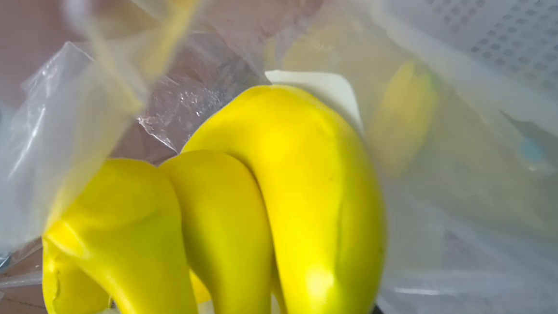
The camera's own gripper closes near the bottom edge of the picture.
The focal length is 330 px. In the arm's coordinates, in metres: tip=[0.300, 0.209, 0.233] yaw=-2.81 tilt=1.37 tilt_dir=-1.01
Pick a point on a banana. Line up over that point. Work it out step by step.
Banana: pixel (319, 184)
Going straight down, the gripper lands at: (262, 313)
Error right in the picture ≈ 0.040 m
Error up in the picture ≈ 0.012 m
Picture right, in the arm's axes = (cos(yaw), sin(yaw)) = (cos(-2.81), sin(-2.81)) = (-0.946, -0.326)
Picture up, in the arm's axes = (-sin(yaw), cos(yaw)) = (0.326, -0.946)
Move = error right × picture right + error up × picture up = 0.040 × (-0.946, -0.326) + 0.012 × (0.326, -0.946) = (-0.034, -0.024) m
Goal = tip + move = (0.300, 0.209) + (-0.034, -0.024) = (0.266, 0.185) m
Distance to move = √((-0.034)² + (-0.024)²) = 0.042 m
Lined up already (within 0.02 m)? 0.042 ≥ 0.02, so no
